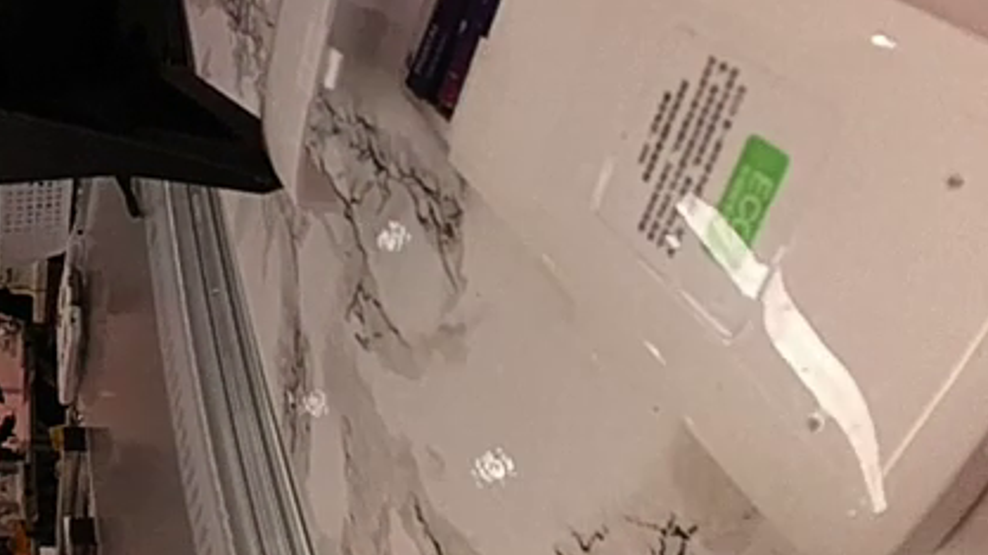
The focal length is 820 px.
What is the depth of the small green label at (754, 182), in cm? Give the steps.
Physical size ≈ 1.0 cm
Edge pixels: (732, 227), (774, 144)
Size in pixels = sqrt((774 - 732)^2 + (227 - 144)^2) = 93 px
Depth = focal length * physical size / size in pixels = 820 * 1.0 / 93 = 8.8 cm
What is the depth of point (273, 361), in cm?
26.9
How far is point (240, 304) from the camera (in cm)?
30.9
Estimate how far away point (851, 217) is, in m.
0.075
